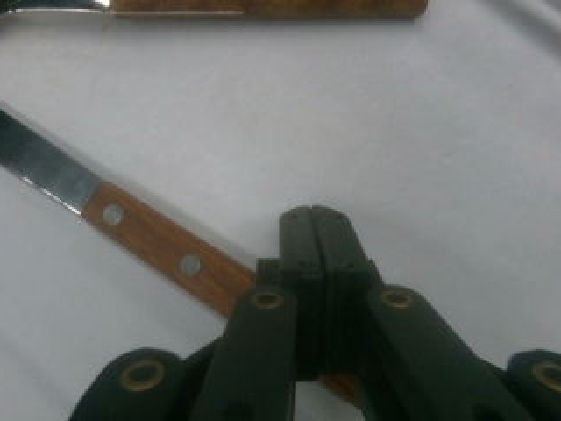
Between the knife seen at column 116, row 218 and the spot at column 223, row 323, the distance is 39 millimeters.
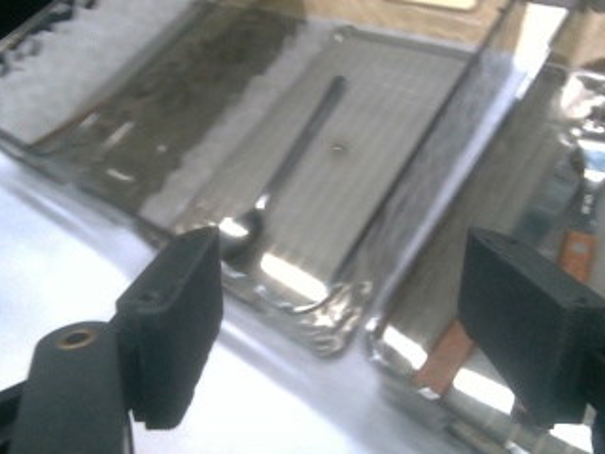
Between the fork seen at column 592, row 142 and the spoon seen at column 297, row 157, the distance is 186 millimeters.
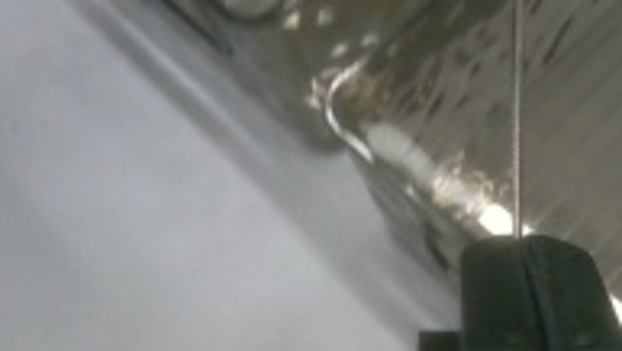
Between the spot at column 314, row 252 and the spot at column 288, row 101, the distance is 52 millimeters.
